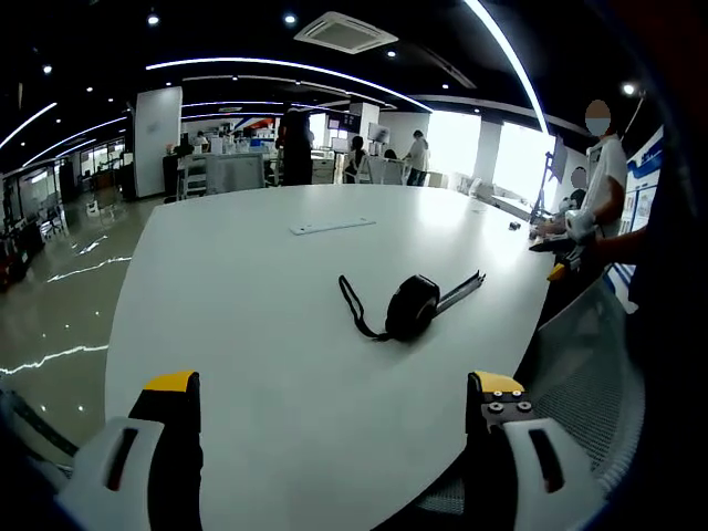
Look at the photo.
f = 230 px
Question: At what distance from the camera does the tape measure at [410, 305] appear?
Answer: I'd say 0.301 meters.

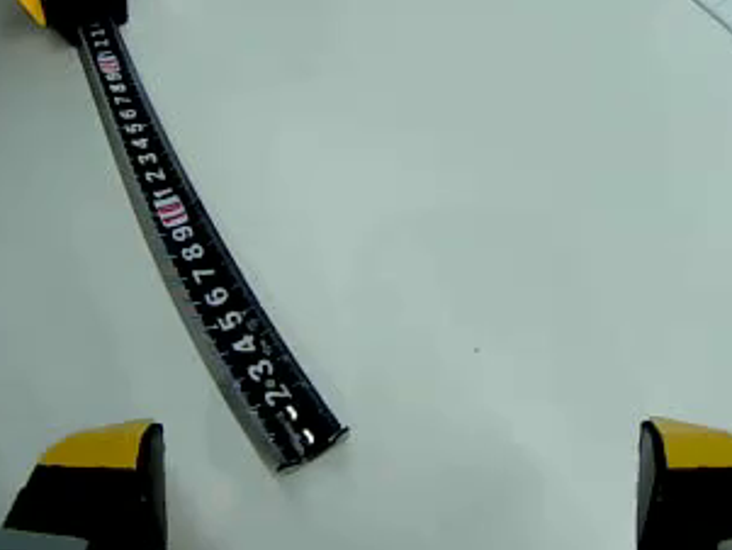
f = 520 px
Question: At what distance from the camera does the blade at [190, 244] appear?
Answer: I'd say 0.178 meters.

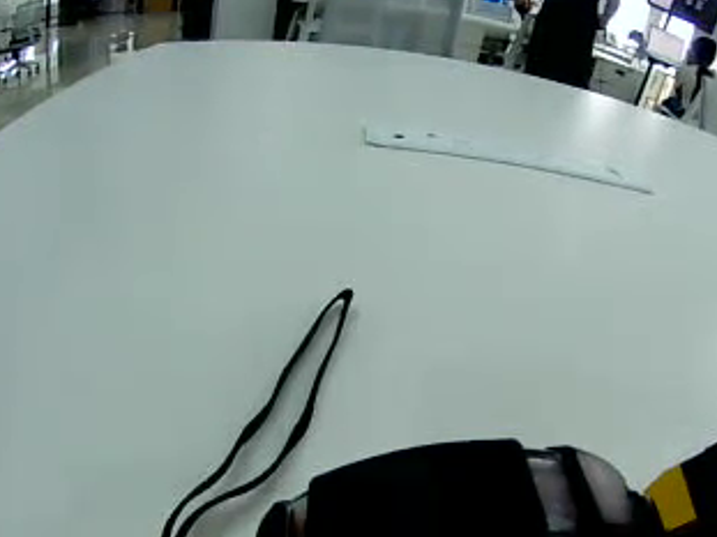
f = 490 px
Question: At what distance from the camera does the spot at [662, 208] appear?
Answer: I'd say 0.409 meters.

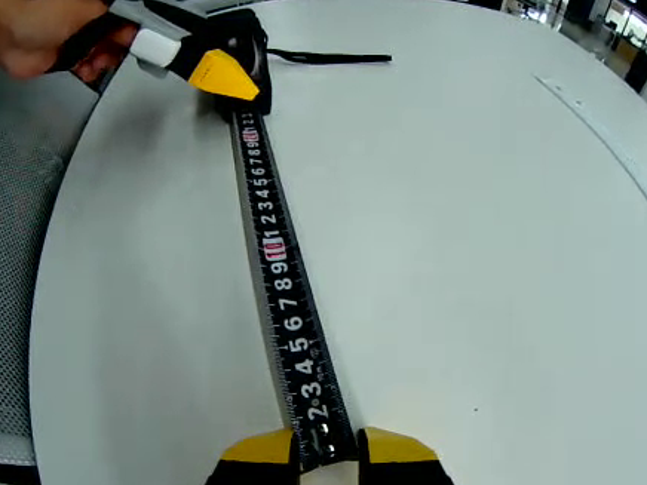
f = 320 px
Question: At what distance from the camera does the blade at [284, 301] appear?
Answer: I'd say 0.138 meters.

